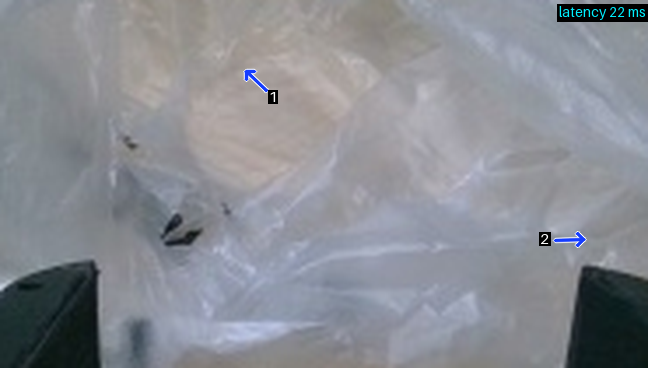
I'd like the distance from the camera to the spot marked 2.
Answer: 19.5 cm
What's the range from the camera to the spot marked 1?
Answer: 26.1 cm
